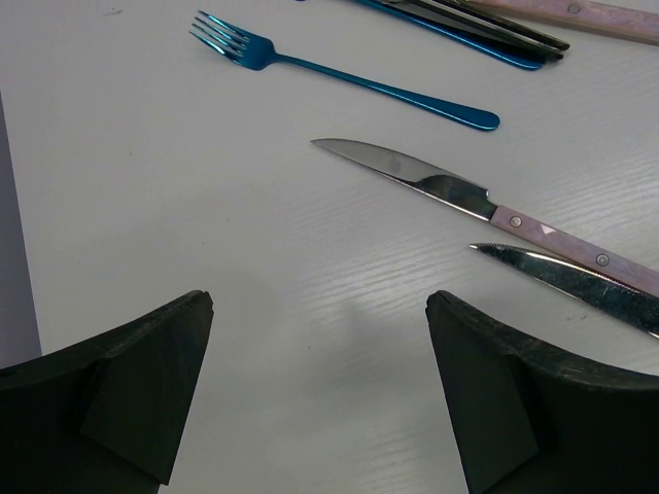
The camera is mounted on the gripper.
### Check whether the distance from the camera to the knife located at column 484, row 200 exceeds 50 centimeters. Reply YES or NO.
NO.

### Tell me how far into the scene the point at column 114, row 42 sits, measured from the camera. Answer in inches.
12.5 inches.

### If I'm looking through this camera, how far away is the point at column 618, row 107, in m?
0.216 meters.

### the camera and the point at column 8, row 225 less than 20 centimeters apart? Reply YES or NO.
NO.

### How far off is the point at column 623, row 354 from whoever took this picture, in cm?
20.2 centimeters.

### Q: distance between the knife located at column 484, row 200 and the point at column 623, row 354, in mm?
105 millimeters.

